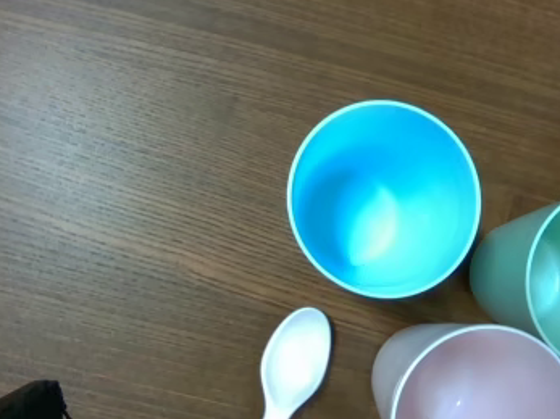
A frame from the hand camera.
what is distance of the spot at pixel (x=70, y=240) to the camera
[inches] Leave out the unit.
10.9

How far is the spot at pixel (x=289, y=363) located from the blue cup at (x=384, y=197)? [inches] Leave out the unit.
4.0

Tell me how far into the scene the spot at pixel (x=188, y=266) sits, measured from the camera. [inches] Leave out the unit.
10.9

